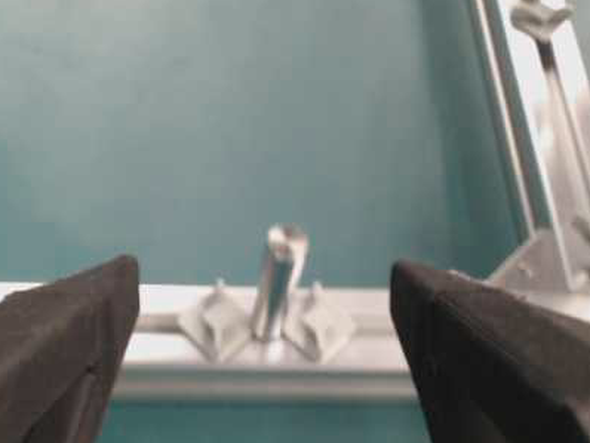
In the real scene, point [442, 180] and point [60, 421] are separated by 28.4 centimeters, point to point.
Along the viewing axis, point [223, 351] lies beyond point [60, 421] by 17.2 centimeters.
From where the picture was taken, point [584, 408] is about 9.0 centimeters away.
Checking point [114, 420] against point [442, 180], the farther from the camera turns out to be point [442, 180].
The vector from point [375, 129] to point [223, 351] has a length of 14.4 centimeters.
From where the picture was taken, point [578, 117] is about 38.9 centimeters away.
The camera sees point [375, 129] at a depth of 41.0 centimeters.
